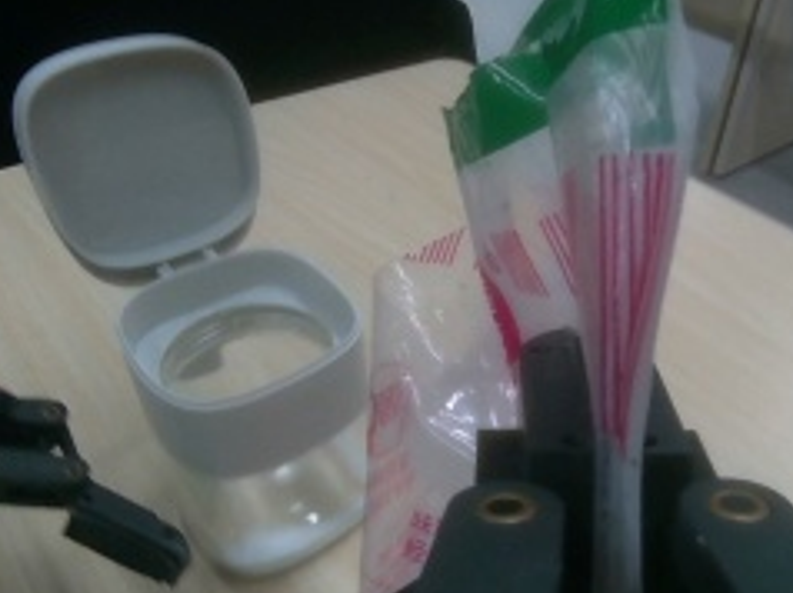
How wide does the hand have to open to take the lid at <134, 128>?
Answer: around 0.074 metres
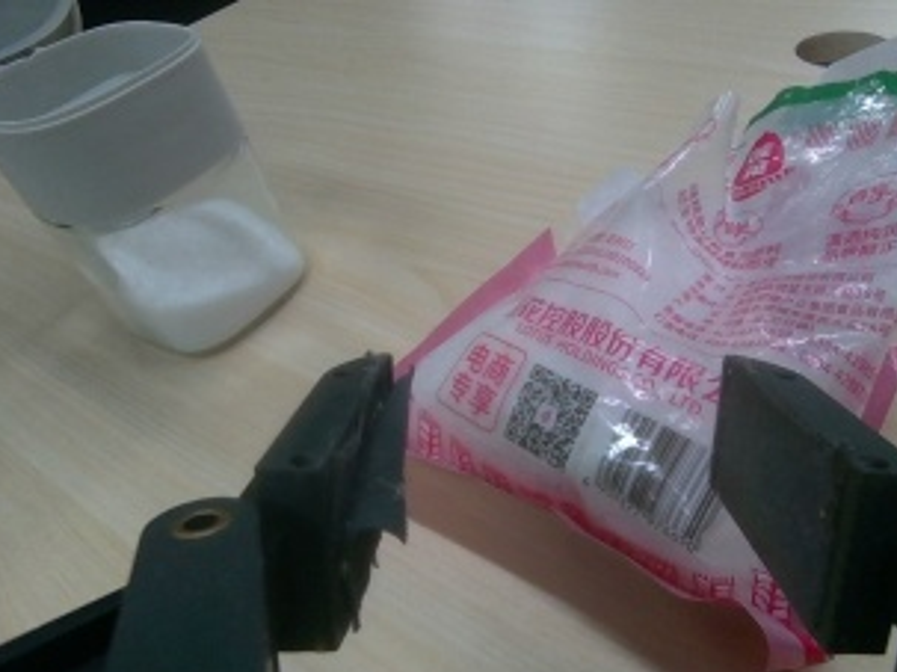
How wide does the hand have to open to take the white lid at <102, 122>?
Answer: around 0.075 metres
